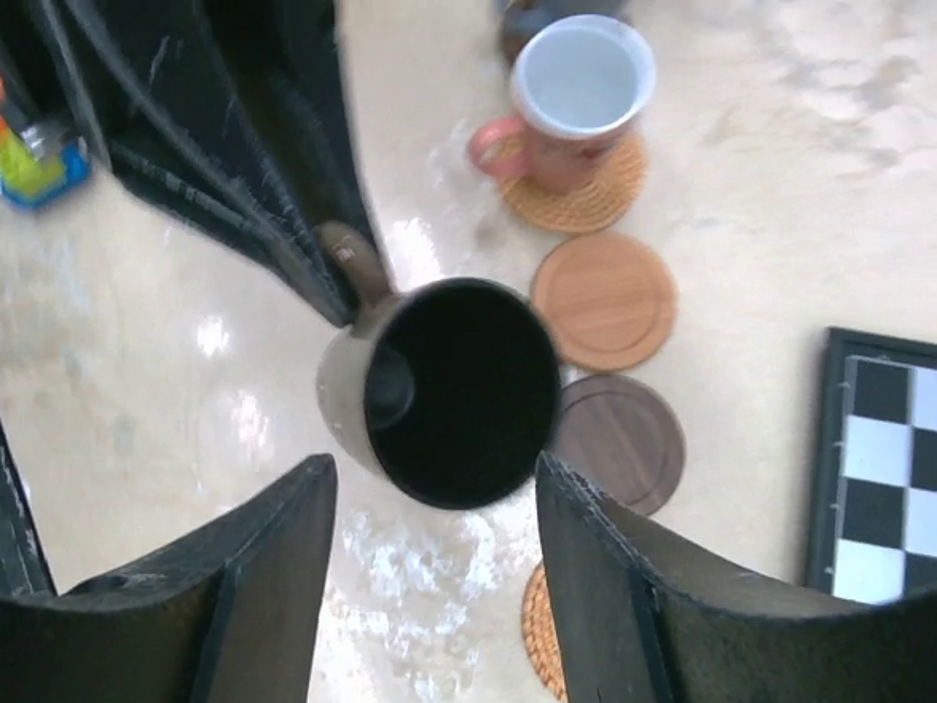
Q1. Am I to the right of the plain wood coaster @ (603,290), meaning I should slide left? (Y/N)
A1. N

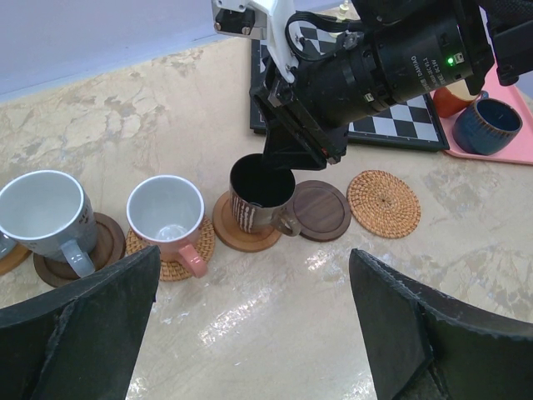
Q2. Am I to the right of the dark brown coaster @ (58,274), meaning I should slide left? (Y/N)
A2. Y

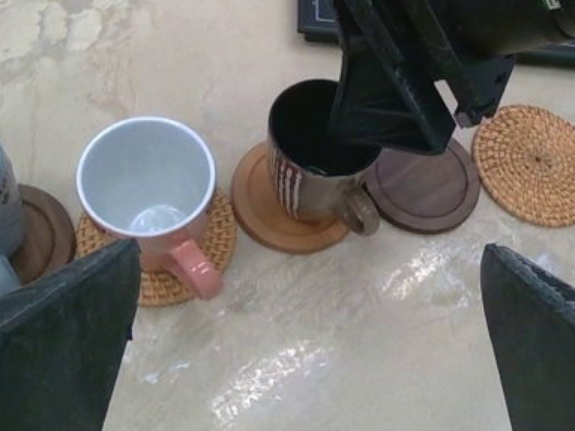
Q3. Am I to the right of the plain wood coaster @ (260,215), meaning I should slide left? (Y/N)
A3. Y

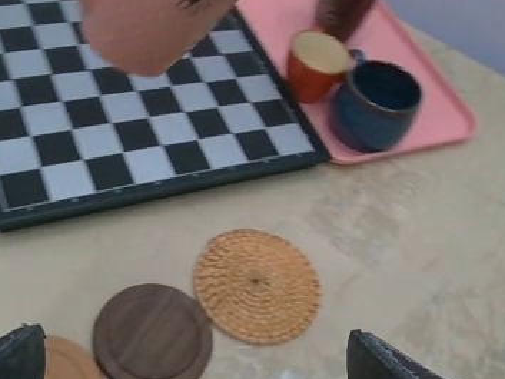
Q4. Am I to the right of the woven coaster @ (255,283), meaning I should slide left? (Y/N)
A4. N

